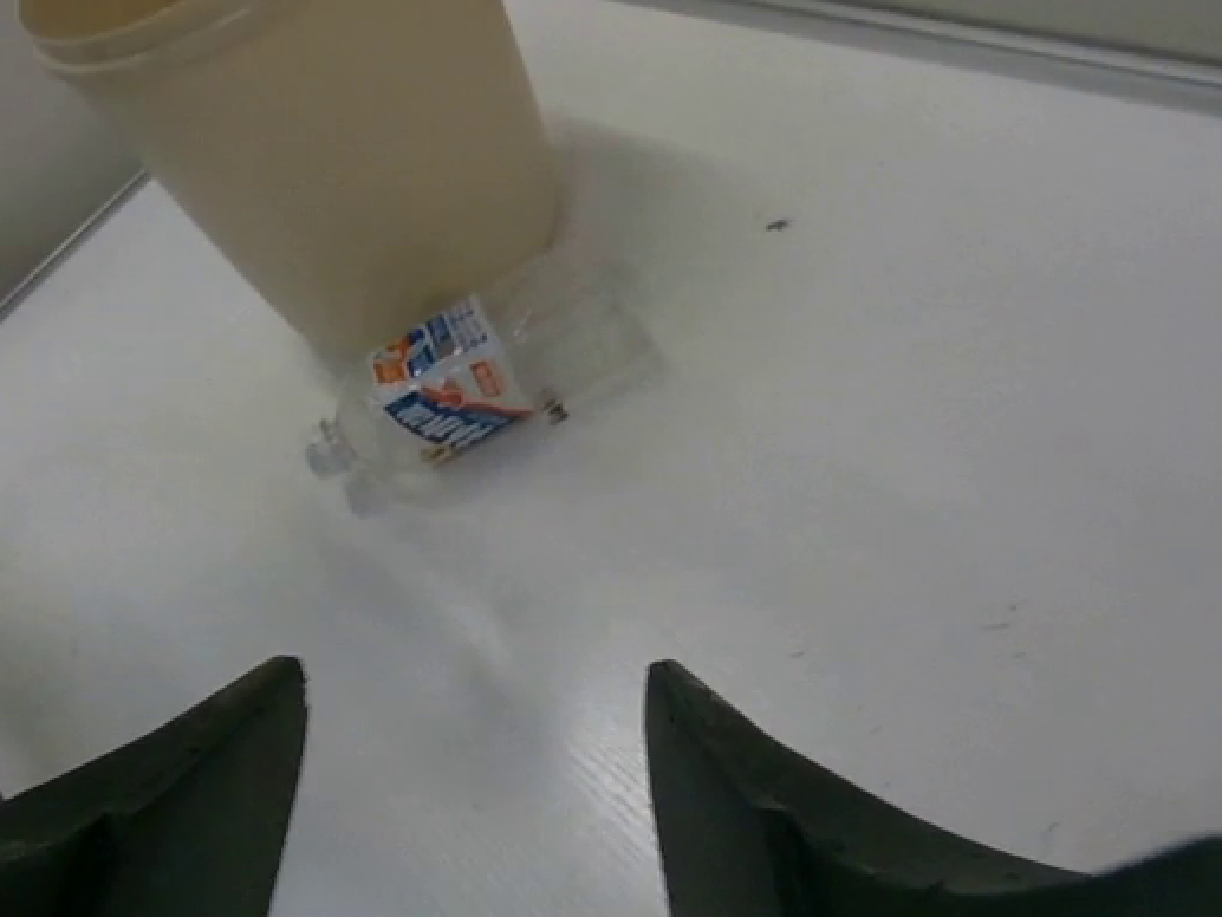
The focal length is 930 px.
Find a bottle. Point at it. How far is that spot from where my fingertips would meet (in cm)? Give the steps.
Where the fingertips would meet: pixel (471, 680), depth ~ 14.9 cm
Bottle: pixel (511, 355), depth ~ 49.6 cm
Forward = object depth - fingertip depth = 49.6 - 14.9 = 34.7 cm
Right of the fingertips ~ 0.8 cm
Down from the fingertips ~ -12.8 cm
Total distance = sqrt(forward**2 + right**2 + down**2) = sqrt(34.7**2 + 0.8**2 + (-12.8)**2) = 37.0 cm
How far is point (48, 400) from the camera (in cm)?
73.7
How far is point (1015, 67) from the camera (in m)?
0.527
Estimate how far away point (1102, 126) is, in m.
0.484
